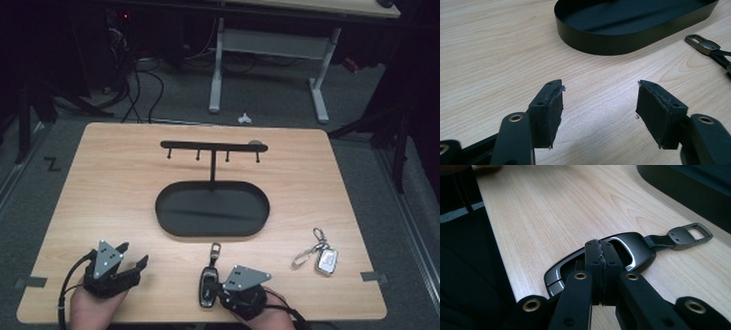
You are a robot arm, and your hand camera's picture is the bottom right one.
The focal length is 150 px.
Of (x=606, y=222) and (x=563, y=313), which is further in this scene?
(x=606, y=222)

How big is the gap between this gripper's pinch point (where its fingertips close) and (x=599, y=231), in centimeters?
4.4

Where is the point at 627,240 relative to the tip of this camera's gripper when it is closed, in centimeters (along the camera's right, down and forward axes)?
(2.5, -1.2, 0.5)

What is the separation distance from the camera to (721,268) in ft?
0.40

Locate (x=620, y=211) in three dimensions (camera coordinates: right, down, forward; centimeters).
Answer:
(3.9, -3.9, 16.6)

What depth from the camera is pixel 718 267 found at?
12.4cm

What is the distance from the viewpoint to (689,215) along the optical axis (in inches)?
6.24

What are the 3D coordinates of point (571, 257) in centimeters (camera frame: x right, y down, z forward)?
(-0.9, 0.7, 9.8)

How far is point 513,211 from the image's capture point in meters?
0.17

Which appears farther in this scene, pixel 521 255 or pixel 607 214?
pixel 607 214

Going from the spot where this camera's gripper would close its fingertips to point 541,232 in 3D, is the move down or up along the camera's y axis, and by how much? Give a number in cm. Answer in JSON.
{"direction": "up", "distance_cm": 2.2}

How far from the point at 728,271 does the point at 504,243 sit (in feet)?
0.66

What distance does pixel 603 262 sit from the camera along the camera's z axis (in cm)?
8.0

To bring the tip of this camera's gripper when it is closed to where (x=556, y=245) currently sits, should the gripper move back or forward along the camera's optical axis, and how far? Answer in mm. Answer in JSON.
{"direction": "forward", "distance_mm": 31}

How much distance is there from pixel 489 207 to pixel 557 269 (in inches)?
5.28

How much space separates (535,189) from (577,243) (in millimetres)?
106

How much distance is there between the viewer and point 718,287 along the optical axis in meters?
0.11

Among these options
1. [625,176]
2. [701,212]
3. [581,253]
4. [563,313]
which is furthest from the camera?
[625,176]

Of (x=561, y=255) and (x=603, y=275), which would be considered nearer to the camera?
(x=603, y=275)

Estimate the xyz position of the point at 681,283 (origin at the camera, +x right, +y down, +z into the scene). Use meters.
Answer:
(0.077, 0.029, 0.117)

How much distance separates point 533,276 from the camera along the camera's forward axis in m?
0.12

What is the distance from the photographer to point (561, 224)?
0.519 feet

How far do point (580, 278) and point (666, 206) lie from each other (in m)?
0.15

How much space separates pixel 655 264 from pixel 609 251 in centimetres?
6.1

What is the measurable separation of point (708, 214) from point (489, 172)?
0.955 feet

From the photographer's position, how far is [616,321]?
10.3cm

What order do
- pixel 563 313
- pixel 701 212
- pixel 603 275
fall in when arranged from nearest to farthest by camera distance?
pixel 563 313 → pixel 603 275 → pixel 701 212
